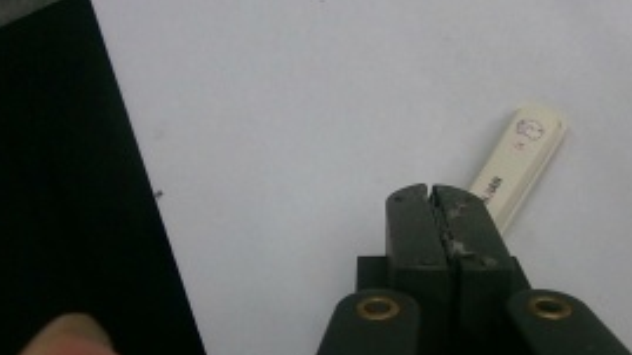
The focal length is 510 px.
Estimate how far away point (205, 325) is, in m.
0.12
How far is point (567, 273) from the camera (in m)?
0.12
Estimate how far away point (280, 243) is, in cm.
13.2
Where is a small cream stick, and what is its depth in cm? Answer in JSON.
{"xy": [520, 156], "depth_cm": 13.4}
